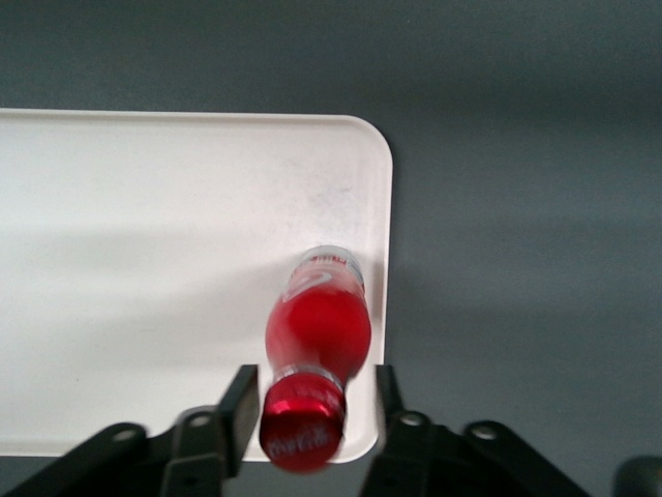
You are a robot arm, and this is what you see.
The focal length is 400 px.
How far away from the viewer does the tray seen at x=154, y=260 sit?
Answer: 29.5 centimeters
How far away from the viewer does point x=145, y=141 sit?
Answer: 28.0 centimeters
How far away from the viewer does point x=447, y=185 sit?
Answer: 28.8 centimeters
How far away from the viewer does point x=455, y=244 sit?
Answer: 29.6 centimeters
